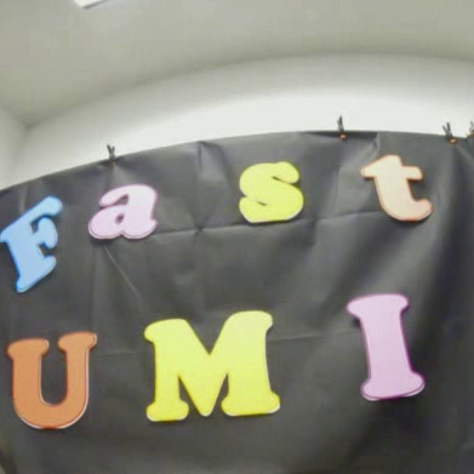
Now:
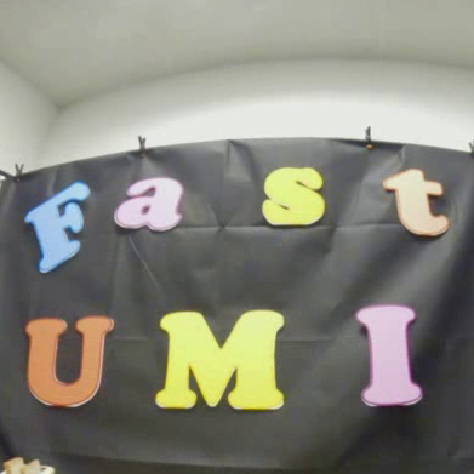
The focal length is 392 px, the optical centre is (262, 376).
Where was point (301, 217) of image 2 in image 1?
[280, 212]
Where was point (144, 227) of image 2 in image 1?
[120, 236]
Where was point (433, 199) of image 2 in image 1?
[413, 183]
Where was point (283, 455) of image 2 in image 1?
[285, 459]
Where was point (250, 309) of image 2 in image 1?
[236, 311]
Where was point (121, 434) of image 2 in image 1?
[114, 452]
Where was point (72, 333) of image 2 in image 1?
[55, 352]
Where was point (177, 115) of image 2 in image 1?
[146, 123]
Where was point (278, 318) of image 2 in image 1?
[266, 318]
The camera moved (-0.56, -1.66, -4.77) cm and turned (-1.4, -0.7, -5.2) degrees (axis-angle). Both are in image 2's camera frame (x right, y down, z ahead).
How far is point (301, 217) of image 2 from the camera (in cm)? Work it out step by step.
Same point in image 1: (280, 212)
Lens distortion: too large to triangulate
Estimated depth ≈ 104.9 cm
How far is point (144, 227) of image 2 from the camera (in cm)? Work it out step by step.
Same point in image 1: (120, 236)
Lens distortion: too large to triangulate
Estimated depth ≈ 108.1 cm
